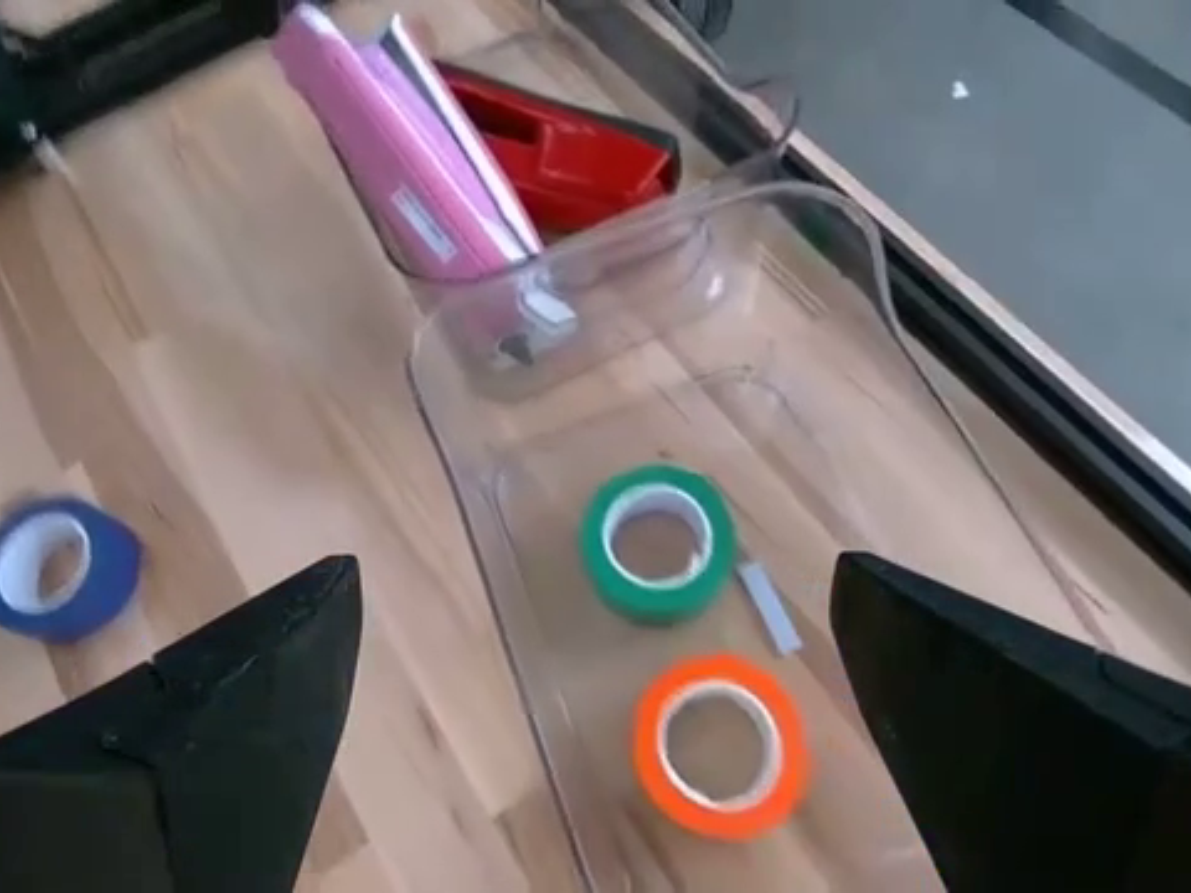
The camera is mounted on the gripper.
Does the green tape roll at x=658, y=487 fit in 4 cm of space side to side?
Answer:
no
Verify: width of the orange tape roll at x=725, y=678 > 10 cm?
Answer:
no
distance camera the orange tape roll at x=725, y=678
Use cm.
Answer:
about 29.3 cm
Distance between the pink stapler at x=437, y=197 and the blue tape roll at x=58, y=522 please
Use cm.
Answer:
about 22.1 cm
